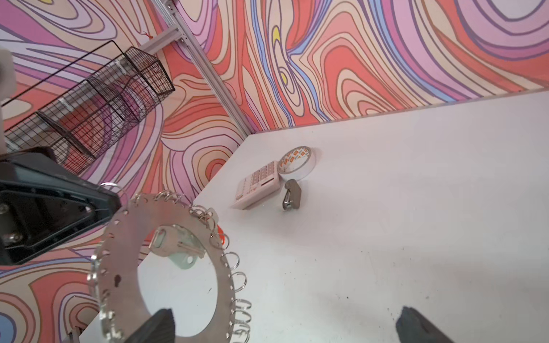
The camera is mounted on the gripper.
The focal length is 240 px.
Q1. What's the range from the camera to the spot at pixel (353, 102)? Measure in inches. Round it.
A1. 24 inches.

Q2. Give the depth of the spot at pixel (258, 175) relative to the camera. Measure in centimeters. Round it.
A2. 61 centimeters.

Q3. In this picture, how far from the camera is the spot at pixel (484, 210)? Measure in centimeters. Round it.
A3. 29 centimeters.

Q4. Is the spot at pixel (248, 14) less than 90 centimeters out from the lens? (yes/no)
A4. Yes.

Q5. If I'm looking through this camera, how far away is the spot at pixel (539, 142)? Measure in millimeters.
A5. 309 millimeters.

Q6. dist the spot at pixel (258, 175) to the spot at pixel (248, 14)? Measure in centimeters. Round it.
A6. 38 centimeters.

